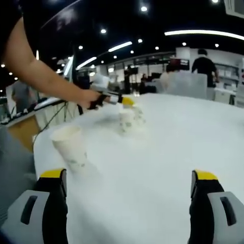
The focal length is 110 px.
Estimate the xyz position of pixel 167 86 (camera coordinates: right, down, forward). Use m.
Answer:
(0.498, -0.394, 1.069)

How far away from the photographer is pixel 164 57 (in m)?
4.48

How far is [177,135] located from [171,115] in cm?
19.3

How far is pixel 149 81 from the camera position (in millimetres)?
4443

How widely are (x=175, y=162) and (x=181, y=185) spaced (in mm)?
70

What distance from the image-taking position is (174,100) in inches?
32.15

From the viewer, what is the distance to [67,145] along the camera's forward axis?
7.31 inches

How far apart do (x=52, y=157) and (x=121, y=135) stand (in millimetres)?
252

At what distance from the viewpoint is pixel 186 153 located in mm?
240

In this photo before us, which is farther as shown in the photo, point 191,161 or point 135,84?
point 135,84

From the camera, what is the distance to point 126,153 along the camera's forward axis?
283 mm

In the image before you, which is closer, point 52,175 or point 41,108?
point 52,175

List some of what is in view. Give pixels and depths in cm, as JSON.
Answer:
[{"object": "lone paper cup", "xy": [69, 146], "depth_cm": 18.8}]

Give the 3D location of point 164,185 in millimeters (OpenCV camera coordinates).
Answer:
(80, 123, 169)

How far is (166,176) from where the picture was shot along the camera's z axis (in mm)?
190

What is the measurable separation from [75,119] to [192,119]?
25.19 inches

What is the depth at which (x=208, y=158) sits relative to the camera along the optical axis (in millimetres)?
198
